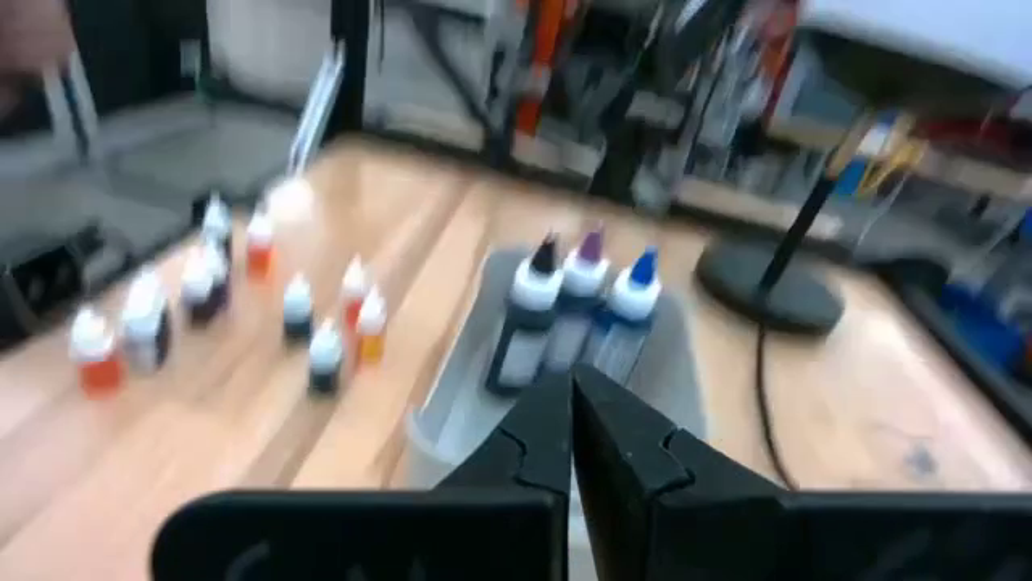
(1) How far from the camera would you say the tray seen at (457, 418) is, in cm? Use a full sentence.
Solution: The tray seen at (457, 418) has a depth from the camera of 32.6 centimeters.
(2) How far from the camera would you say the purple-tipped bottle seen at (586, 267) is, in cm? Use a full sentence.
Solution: The purple-tipped bottle seen at (586, 267) has a depth from the camera of 32.3 centimeters.
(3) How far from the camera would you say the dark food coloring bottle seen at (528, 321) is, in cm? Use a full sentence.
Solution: The dark food coloring bottle seen at (528, 321) has a depth from the camera of 30.9 centimeters.
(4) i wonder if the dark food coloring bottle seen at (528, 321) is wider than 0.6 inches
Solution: Yes
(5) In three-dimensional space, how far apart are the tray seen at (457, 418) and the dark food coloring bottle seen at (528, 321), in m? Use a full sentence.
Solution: distance from the tray seen at (457, 418) to the dark food coloring bottle seen at (528, 321) is roughly 0.077 meters
